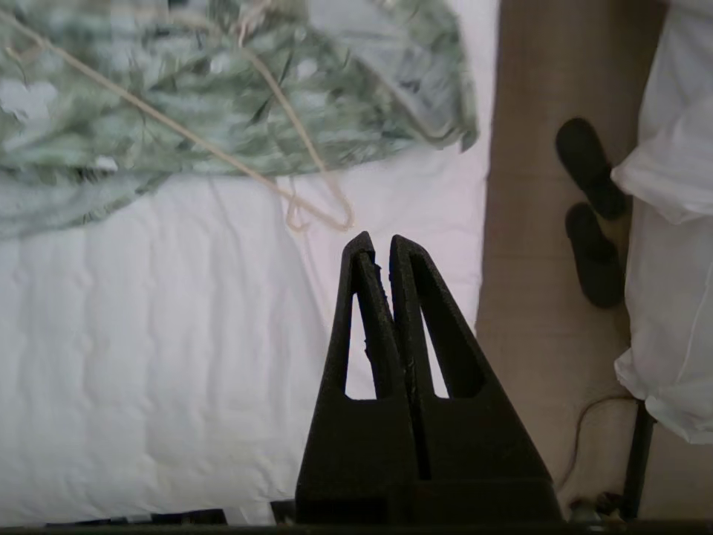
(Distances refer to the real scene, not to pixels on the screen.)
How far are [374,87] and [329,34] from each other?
0.230 ft

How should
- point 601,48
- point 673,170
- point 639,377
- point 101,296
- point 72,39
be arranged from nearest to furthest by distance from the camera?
point 72,39
point 101,296
point 673,170
point 639,377
point 601,48

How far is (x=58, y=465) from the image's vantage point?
49.4 cm

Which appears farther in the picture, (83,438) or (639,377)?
(639,377)

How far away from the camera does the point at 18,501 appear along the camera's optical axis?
49.2cm

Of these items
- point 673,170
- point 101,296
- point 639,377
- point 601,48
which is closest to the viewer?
point 101,296

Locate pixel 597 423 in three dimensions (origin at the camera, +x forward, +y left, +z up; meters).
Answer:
(1.248, -0.625, -0.405)

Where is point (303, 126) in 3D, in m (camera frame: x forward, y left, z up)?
(0.498, 0.056, 0.146)

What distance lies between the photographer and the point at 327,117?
0.495 metres

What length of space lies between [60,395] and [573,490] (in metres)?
1.245

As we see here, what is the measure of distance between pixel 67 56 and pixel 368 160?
11.92 inches

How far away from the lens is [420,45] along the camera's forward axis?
49.0 cm

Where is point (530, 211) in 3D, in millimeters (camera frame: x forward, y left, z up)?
(1183, -426, 138)

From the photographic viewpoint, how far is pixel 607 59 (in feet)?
3.865

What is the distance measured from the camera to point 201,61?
467 mm

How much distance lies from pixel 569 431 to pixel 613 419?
122mm

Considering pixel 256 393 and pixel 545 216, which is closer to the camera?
pixel 256 393

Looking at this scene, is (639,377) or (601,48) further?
(601,48)

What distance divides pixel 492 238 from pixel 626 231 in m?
0.326

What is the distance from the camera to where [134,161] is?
47.0 cm

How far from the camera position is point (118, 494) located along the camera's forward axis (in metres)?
0.510

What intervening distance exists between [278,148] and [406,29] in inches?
6.99

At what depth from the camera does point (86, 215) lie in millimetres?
479
